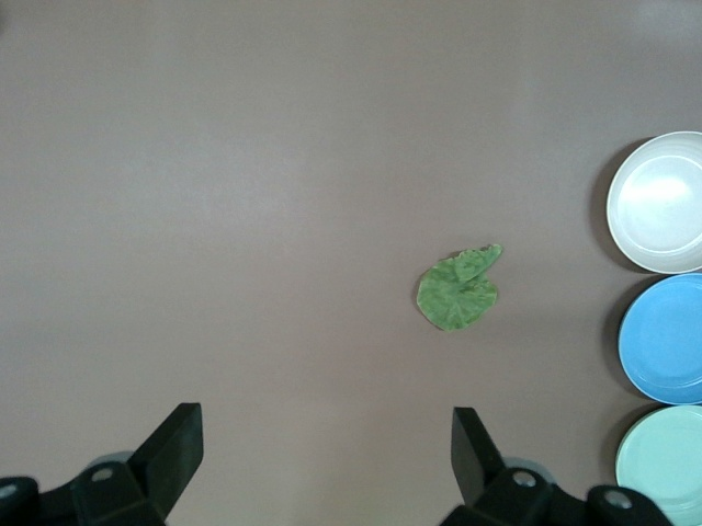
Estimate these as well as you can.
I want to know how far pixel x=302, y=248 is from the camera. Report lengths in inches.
approx. 24.8 inches
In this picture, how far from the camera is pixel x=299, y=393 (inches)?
approx. 26.0 inches
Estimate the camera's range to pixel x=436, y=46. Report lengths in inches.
approx. 23.2 inches
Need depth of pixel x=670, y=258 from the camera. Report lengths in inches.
approx. 24.1 inches
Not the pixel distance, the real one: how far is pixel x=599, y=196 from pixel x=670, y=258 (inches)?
approx. 5.4 inches
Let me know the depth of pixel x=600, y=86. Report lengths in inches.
approx. 23.3 inches
